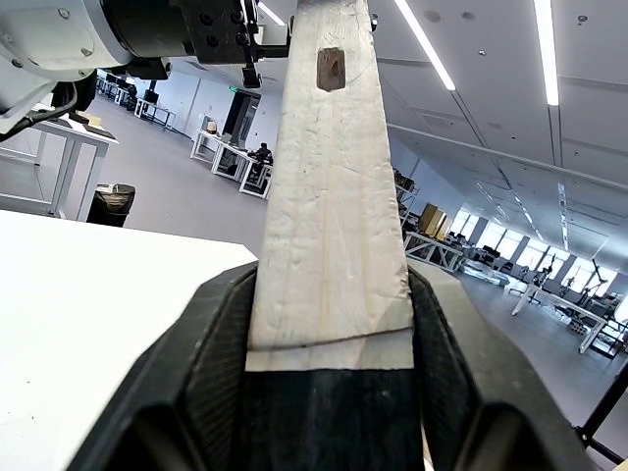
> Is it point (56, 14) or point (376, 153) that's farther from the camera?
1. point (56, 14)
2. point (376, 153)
1
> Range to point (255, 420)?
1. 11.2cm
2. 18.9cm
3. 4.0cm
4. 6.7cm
4
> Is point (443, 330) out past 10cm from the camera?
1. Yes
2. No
2
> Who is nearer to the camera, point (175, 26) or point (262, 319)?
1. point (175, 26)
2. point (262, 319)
2
